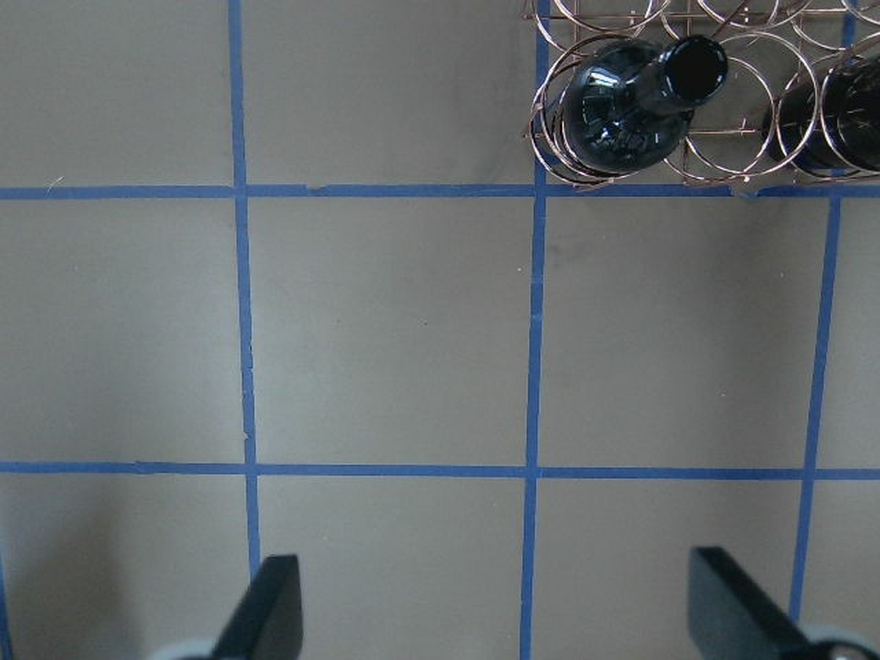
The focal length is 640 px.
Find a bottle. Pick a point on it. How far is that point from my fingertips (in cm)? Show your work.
Where the fingertips would meet: pixel (491, 564), depth: about 16.0 cm
Bottle: pixel (627, 102), depth: about 31.6 cm
Forward = object depth - fingertip depth = 31.6 - 16.0 = 15.6 cm
Right of the fingertips: about 7.9 cm
Down from the fingertips: about -17.1 cm
Straight-line distance = sqrt(forward^2 + right^2 + down^2) = sqrt(15.6^2 + 7.9^2 + (-17.1)^2) = 24.5 cm
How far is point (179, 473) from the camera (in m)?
0.56
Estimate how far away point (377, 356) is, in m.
0.54
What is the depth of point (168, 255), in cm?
52.9
